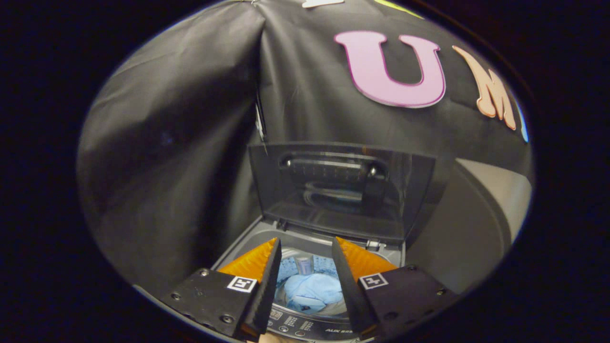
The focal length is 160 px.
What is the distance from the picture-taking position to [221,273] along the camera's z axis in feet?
0.21

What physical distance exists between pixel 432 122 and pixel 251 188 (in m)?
0.56

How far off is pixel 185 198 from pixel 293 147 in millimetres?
294

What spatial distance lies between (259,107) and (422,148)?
0.48 meters

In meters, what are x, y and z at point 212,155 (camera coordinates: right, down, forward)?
(-0.240, -0.064, 0.332)

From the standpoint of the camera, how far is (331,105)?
1.264 ft

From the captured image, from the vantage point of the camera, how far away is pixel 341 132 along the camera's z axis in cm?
41.8

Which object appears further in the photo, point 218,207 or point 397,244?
point 218,207

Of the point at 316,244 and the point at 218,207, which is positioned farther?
the point at 218,207

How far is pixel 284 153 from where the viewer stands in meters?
0.26

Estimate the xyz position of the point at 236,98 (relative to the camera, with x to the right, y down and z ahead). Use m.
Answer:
(-0.191, -0.241, 0.332)

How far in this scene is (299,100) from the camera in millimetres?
391

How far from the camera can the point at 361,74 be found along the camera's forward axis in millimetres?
301

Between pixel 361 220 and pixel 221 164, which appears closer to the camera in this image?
pixel 361 220

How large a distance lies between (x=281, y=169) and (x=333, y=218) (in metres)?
0.14

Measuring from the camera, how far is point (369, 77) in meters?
0.30

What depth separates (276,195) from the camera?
11.91 inches
